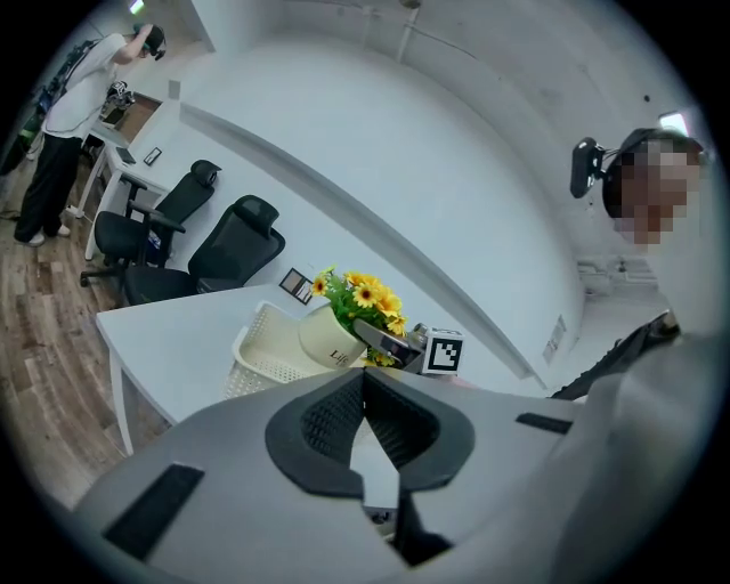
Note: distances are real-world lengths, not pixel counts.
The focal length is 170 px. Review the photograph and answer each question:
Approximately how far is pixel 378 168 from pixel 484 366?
6.158ft

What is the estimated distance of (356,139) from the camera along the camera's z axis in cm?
92.5

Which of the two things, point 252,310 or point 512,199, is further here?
point 512,199

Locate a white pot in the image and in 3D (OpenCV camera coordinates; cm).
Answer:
[332,339], at (-4.6, 8.2, 25.3)

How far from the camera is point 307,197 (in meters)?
1.059

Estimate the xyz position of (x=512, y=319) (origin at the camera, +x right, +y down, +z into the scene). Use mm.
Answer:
(1280, 293, 1181)

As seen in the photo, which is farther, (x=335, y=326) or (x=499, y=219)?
(x=499, y=219)

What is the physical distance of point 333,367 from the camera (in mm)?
264

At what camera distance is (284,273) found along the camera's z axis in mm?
1077

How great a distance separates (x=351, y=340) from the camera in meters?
0.260

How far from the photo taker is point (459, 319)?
1.264m

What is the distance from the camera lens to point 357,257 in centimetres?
113.1

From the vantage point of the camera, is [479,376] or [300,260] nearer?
[300,260]

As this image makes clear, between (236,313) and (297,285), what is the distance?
1.910 feet

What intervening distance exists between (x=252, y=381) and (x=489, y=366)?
1.916 meters

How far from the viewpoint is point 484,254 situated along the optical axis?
1096 mm

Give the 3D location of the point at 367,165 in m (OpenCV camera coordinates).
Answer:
(0.034, -0.748, 0.949)

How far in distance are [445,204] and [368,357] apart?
113.4 centimetres
